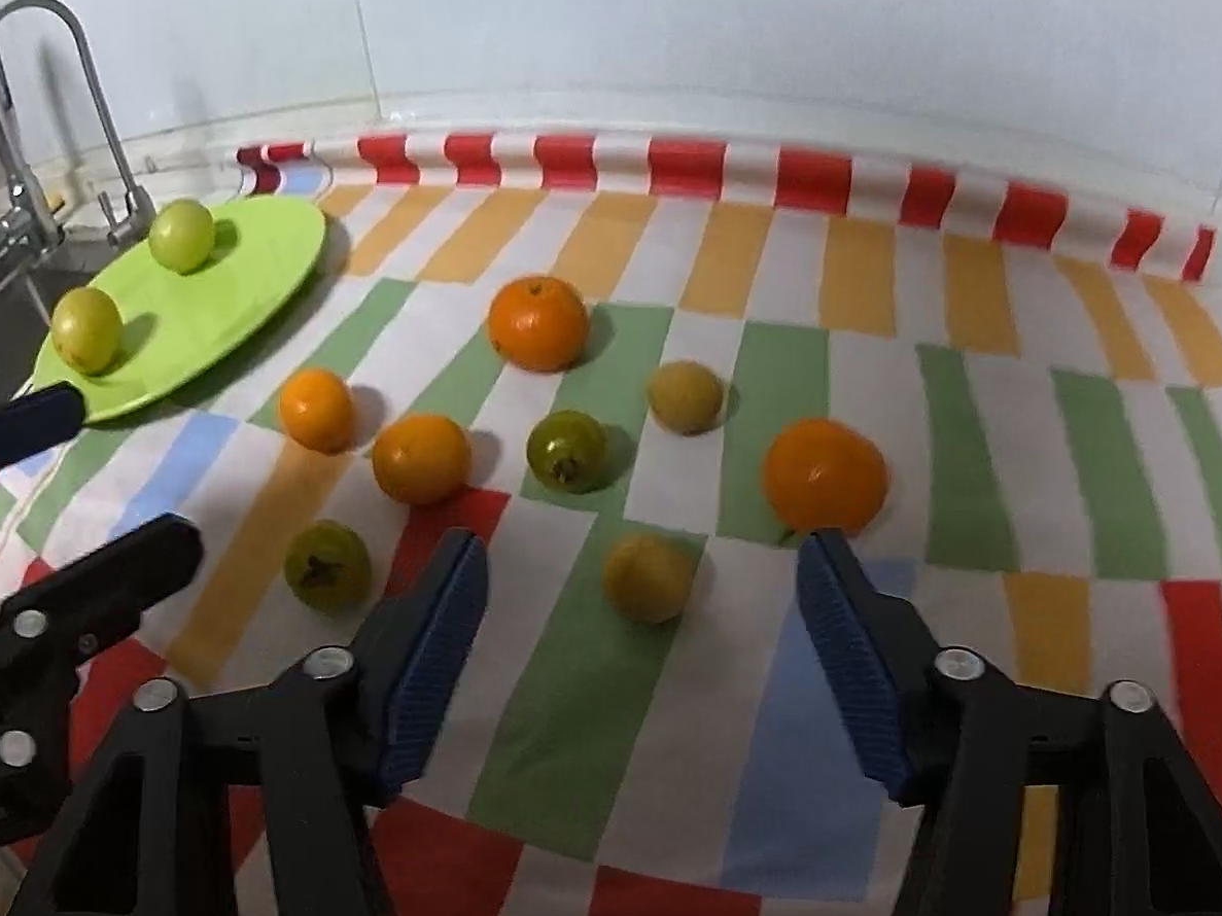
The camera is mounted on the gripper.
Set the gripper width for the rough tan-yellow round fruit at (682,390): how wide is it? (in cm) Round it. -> 3 centimeters, roughly.
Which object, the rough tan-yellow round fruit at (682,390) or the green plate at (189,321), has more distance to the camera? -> The green plate sits farther back.
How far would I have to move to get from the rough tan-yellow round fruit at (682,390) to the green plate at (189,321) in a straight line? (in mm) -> Somewhere around 294 millimeters.
